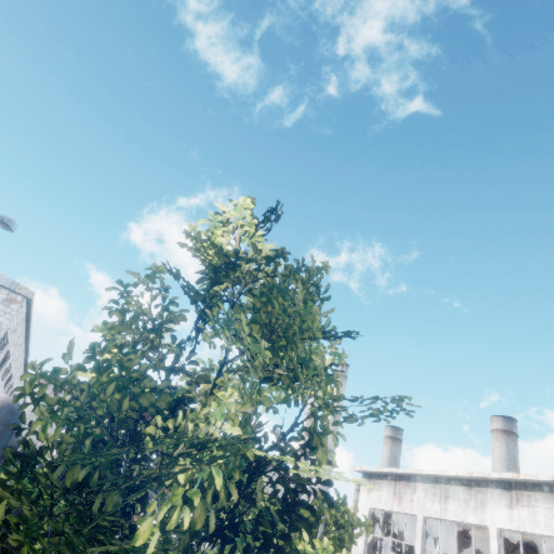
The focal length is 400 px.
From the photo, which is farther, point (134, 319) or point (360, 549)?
point (360, 549)

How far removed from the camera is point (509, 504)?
18.1 metres

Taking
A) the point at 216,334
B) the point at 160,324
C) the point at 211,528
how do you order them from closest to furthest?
the point at 211,528 < the point at 160,324 < the point at 216,334

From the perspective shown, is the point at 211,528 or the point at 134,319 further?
the point at 134,319

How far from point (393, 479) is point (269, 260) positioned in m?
23.4

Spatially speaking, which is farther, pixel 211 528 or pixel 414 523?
pixel 414 523

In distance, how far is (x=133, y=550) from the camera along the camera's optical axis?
9.17 ft

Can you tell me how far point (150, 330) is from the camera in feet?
14.4

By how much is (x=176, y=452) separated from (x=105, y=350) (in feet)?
3.27

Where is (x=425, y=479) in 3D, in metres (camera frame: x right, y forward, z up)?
(7.95, 22.25, -10.84)

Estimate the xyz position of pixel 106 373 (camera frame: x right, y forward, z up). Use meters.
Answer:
(-1.37, 3.24, -0.77)

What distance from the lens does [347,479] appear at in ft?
13.2

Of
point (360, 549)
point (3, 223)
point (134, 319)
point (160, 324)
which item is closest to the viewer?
point (160, 324)

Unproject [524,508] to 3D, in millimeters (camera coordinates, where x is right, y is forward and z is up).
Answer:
(10393, 17569, -9699)

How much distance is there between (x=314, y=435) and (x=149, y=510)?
5.63ft

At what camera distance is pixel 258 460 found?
395 centimetres

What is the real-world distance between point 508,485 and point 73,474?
2110 cm

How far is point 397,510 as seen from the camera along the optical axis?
22.9m

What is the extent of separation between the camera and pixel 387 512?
1024 inches

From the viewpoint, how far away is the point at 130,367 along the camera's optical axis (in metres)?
3.43

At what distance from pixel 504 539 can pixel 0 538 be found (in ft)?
120

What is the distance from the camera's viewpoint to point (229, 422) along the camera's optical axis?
3202 mm

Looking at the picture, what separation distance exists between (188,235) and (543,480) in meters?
19.0
